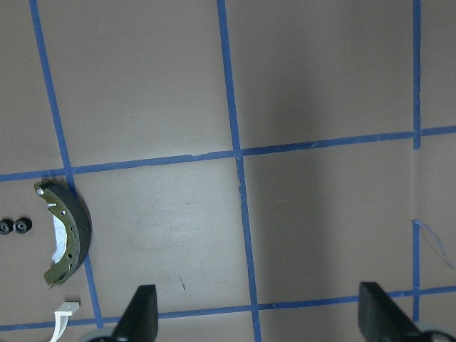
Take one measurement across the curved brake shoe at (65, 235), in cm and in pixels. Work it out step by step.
Physical size: about 13.1 cm
Edge pixels: (60, 185), (70, 275)
Size in the image = sqrt((70 - 60)^2 + (275 - 185)^2) = 91 px
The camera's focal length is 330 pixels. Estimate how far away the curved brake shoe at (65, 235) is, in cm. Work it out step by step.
Depth = focal length * physical size / size in the image = 330 * 13.1 / 91 = 47.5 cm
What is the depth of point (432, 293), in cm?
48.8
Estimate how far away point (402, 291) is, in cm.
48.8
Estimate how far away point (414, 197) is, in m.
0.460
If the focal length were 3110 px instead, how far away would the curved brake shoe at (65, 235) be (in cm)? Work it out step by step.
Depth = focal length * physical size / size in the image = 3110 * 13.1 / 91 = 447.7 cm
